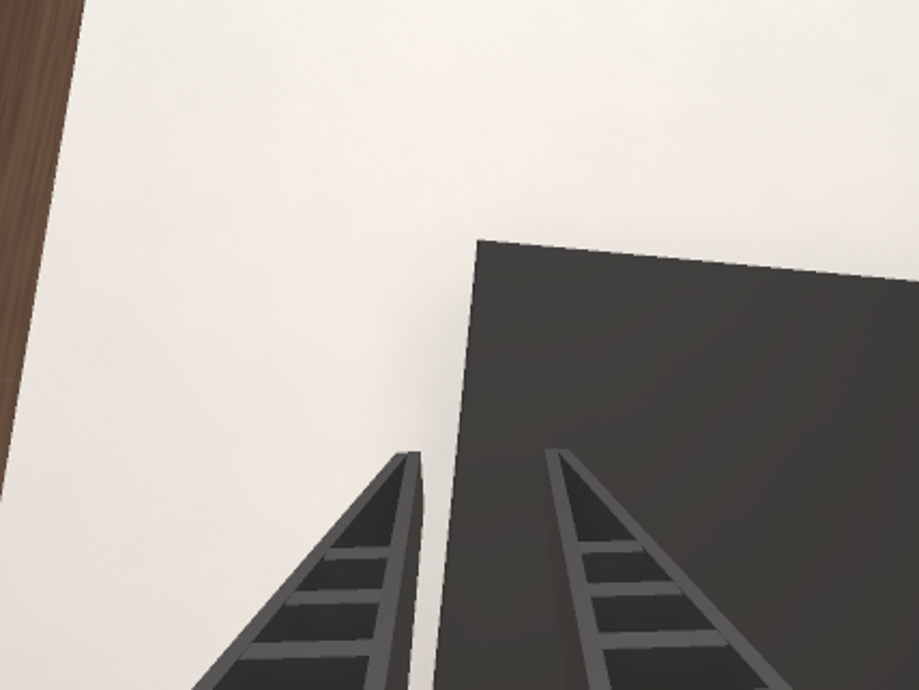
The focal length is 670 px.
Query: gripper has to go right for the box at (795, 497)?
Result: yes
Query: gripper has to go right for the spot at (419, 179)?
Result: no
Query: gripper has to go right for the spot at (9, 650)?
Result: no
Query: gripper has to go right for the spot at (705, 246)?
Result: yes
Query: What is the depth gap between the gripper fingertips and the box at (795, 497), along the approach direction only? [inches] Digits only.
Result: 2.0
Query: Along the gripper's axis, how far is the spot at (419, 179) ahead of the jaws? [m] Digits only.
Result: 0.157
